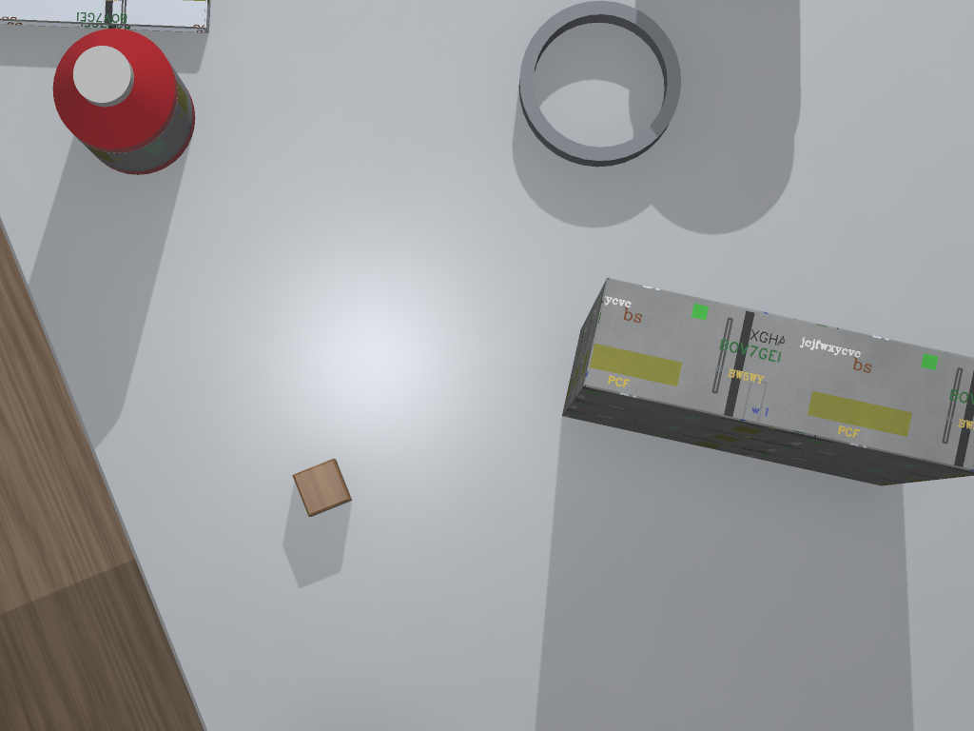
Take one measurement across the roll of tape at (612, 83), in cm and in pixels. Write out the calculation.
Physical size ≈ 9.1 cm
Opposite edges: (519, 83), (680, 83)
Size in the image = 680 − 519 = 161 px
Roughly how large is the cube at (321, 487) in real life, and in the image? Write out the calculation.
Physical size ≈ 2.6 cm
Opposite edges: (300, 496), (343, 479)
Size in the image = √((343 − 300)² + (496 − 479)²) = 46 px
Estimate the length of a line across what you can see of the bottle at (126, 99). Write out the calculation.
Physical size ≈ 6.3 cm
Opposite edges: (83, 143), (167, 59)
Size in the image = √((167 − 83)² + (143 − 59)²) = 119 px
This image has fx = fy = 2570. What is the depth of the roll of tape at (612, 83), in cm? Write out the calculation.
Depth = focal length × physical size ÷ size in the image = 2570 × 9.1 ÷ 161 = 145.3 cm
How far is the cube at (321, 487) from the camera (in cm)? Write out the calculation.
Depth = focal length × physical size ÷ size in the image = 2570 × 2.6 ÷ 46 = 145.3 cm
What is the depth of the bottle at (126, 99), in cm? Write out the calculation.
Depth = focal length × physical size ÷ size in the image = 2570 × 6.3 ÷ 119 = 136.1 cm
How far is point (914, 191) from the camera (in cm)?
148.1
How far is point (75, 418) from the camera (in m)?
2.388
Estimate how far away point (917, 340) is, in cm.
147.6
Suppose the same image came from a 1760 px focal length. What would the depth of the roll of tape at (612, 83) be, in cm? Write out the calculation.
Depth = focal length × physical size ÷ size in the image = 1760 × 9.1 ÷ 161 = 99.5 cm
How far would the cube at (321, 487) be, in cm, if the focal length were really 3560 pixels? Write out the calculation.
Depth = focal length × physical size ÷ size in the image = 3560 × 2.6 ÷ 46 = 201.2 cm
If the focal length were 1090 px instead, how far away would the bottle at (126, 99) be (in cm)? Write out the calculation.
Depth = focal length × physical size ÷ size in the image = 1090 × 6.3 ÷ 119 = 57.7 cm
